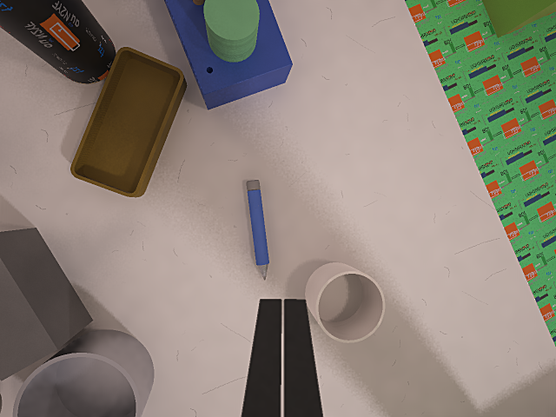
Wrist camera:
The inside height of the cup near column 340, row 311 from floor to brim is 4 cm.
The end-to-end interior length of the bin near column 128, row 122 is 12 cm.
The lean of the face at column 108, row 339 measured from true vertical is 2°.
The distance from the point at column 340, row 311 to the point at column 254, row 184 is 15 cm.
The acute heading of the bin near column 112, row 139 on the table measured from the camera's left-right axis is 69°.
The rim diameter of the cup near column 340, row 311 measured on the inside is 6 cm.
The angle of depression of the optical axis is 82°.
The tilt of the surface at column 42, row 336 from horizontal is 0°.
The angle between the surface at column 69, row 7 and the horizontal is 90°.
